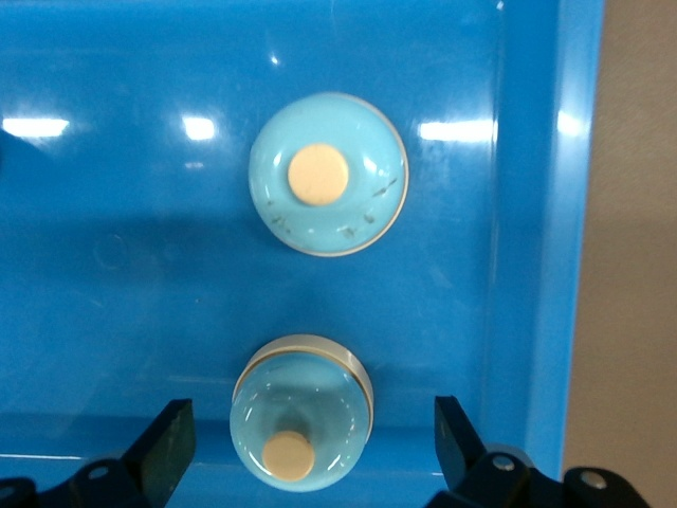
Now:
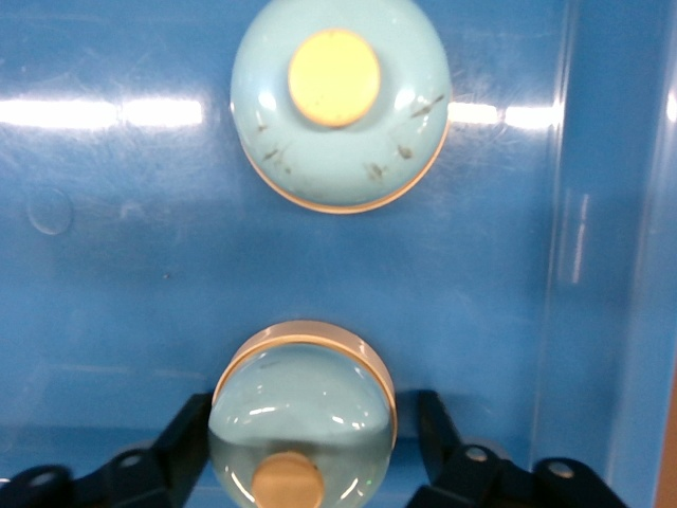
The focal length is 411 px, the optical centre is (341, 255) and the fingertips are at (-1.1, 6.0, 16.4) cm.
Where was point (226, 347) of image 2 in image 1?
[244, 354]
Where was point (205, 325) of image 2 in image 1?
[227, 337]
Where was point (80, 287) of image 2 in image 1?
[132, 309]
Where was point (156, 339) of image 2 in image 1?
[188, 348]
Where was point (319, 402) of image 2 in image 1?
[313, 396]
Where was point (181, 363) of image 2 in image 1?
[208, 367]
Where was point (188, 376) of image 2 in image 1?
[213, 377]
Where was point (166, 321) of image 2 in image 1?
[197, 334]
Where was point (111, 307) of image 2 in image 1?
[154, 324]
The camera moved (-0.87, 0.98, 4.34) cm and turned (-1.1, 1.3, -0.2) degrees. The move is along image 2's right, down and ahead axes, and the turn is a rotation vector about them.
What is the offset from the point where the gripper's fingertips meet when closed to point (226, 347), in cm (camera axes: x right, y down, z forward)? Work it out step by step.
Same point in image 1: (244, 354)
Lens distortion: small
Without the rotation = (244, 354) rotated by (1.1, -1.3, 0.2) degrees = (234, 346)
Parallax in x = 234 - 226 = 8 px, too small to triangulate
Depth by eye ≈ 14.8 cm
Right of the camera = (x - centre x) × depth / focal length = (226 - 341) × 14.8 / 411 = -4.1 cm
Down from the camera = (y - centre y) × depth / focal length = (347 - 255) × 14.8 / 411 = 3.3 cm
Offset = (right, down, depth) - fingertips = (-4.1, 3.3, 14.8) - (-1.1, 6.0, 16.4) = (-3.0, -2.7, -1.6) cm
Between the fingers? no
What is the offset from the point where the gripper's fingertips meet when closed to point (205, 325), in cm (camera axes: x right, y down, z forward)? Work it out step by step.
Same point in image 1: (227, 337)
Lens distortion: small
Without the rotation = (227, 337) rotated by (1.1, -1.3, 0.2) degrees = (217, 329)
Parallax in x = 217 - 205 = 12 px
Pixels from centre = 217 - 341 = -124 px
Depth = (focal length × move right - pixels from centre × move ahead) / parallax = (411 × (-0.87) - (-124) × 4.34) / 12 = (-357.57 - (-538.16)) / 12 = 180.59 / 12 = 15.0 cm
Right of the camera = (x - centre x) × depth / focal length = (205 - 341) × 15.0 / 411 = -5.0 cm
Down from the camera = (y - centre y) × depth / focal length = (325 - 255) × 15.0 / 411 = 2.6 cm
Offset = (right, down, depth) - fingertips = (-5.0, 2.6, 15.0) - (-1.1, 6.0, 16.4) = (-3.9, -3.4, -1.4) cm
Between the fingers? no
